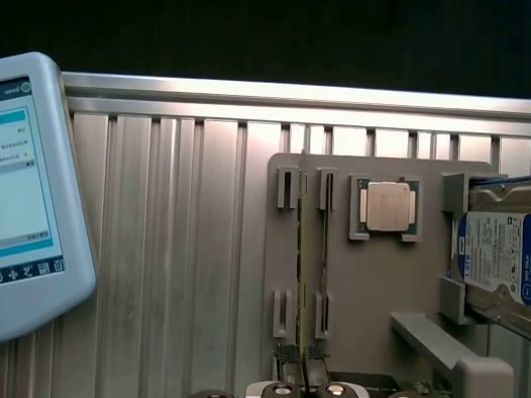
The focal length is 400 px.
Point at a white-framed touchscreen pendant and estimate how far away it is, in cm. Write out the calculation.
Pixel: (9, 190)
Edges: (28, 54), (28, 331)
Span in the image = 331 − 54 = 277 px
Actual span ≈ 22.6 cm
Depth = focal length × actual span / span in the image = 400 × 22.6 / 277 = 32.6 cm
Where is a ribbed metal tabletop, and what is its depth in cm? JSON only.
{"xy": [182, 261], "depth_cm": 36.2}
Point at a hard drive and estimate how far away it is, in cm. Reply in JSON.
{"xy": [513, 261], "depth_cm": 27.3}
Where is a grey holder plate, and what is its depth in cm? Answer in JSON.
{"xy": [374, 290], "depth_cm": 36.5}
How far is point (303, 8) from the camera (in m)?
1.196
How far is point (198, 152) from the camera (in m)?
0.367
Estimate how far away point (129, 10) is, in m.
1.162
